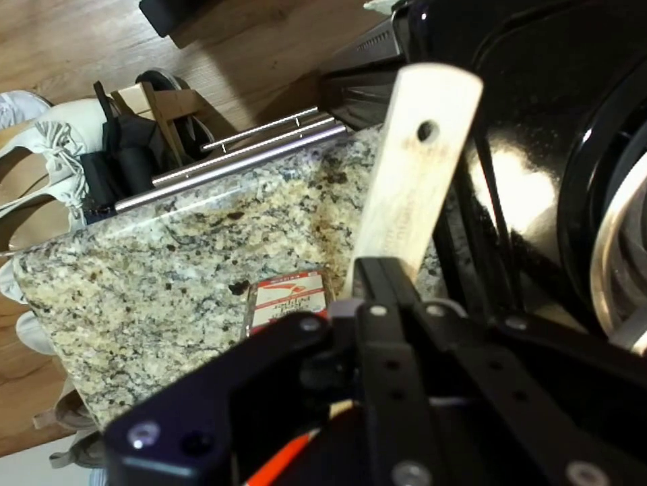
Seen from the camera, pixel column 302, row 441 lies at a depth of 4.8 inches.
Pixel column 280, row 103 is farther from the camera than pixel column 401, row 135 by 37.4 inches.
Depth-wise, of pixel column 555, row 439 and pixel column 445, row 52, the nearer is pixel column 555, row 439.
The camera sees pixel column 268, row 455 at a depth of 4.3 inches.
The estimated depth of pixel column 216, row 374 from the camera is 3.9 inches.
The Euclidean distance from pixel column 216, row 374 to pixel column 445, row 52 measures 8.1 inches.
